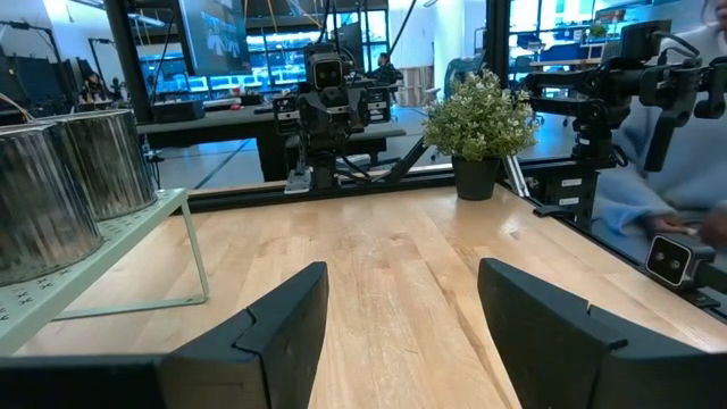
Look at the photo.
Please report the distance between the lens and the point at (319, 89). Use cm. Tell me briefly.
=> 59.0 centimetres or so.
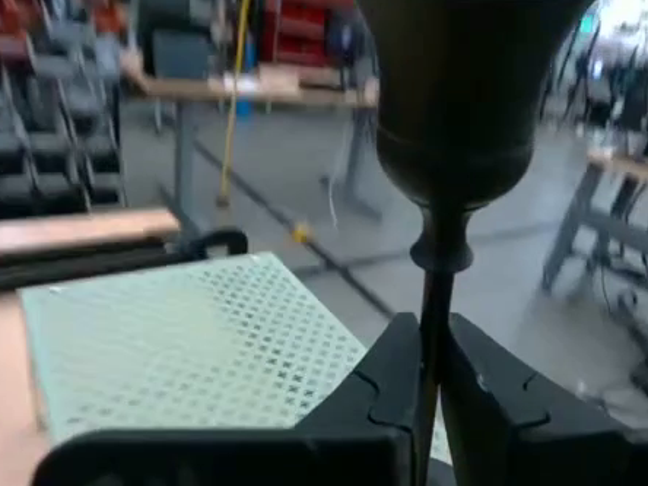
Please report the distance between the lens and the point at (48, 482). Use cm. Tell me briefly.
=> 3.8 centimetres or so.
